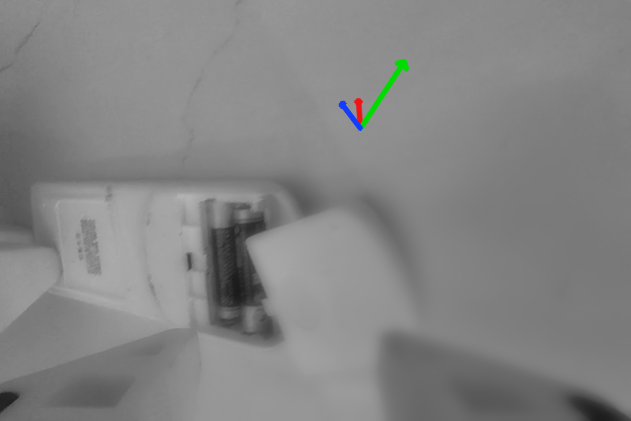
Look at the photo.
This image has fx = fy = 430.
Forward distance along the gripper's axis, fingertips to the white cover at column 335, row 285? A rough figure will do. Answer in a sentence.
The remaining forward travel before the fingers are even with the white cover at column 335, row 285 is 34 mm.
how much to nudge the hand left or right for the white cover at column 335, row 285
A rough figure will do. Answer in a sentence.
Relative to the jaws, the side-to-side position of the white cover at column 335, row 285 is 14 mm to the right.
